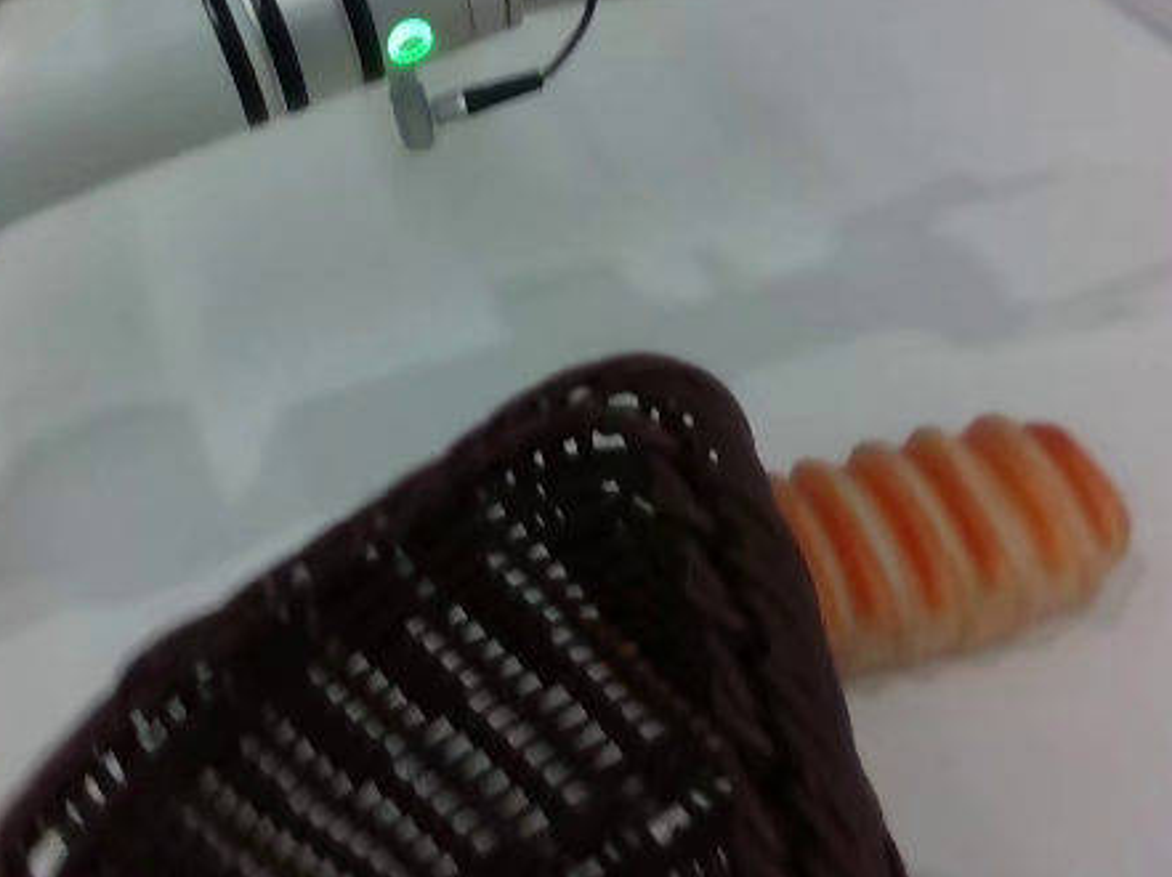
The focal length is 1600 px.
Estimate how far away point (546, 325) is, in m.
0.636
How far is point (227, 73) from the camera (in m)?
0.448
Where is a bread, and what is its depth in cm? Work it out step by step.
Pixel: (942, 543)
Opposite edges: (930, 431), (991, 640)
Size in pixels = sqrt((991 - 930)^2 + (640 - 431)^2) = 218 px
Actual size: about 6.2 cm
Distance = focal length * actual size / size in pixels = 1600 * 6.2 / 218 = 45.5 cm
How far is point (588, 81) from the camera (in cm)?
79.5
